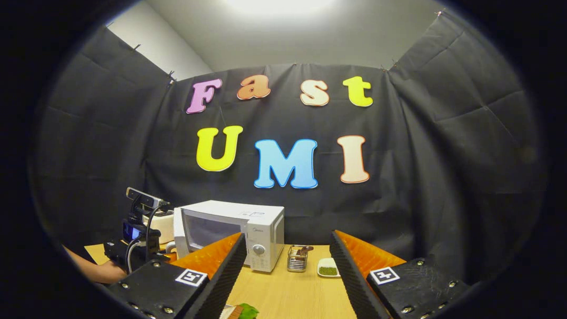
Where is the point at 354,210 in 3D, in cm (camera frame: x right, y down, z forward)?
(38.0, 31.1, 80.9)

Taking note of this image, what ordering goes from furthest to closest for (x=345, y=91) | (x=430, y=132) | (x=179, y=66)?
(x=179, y=66) > (x=345, y=91) > (x=430, y=132)

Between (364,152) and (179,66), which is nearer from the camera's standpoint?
(364,152)

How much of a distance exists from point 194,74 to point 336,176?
9.026 ft

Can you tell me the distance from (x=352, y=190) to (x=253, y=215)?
0.541m

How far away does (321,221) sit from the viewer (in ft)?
2.716

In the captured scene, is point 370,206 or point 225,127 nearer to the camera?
point 370,206

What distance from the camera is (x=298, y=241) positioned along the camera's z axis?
32.13 inches

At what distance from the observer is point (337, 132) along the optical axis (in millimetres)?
927

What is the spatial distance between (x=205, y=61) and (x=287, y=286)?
334.7 cm

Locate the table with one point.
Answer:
(292, 303)

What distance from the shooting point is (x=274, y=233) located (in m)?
0.551

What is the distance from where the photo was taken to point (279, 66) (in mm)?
1089

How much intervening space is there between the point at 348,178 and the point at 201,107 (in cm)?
110.4

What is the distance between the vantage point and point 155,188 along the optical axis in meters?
0.970

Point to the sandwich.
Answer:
(238, 318)

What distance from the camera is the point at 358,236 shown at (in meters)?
0.758

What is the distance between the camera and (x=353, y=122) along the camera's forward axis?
3.036ft

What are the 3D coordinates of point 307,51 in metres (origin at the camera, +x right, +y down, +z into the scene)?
(0.352, -1.917, 2.108)
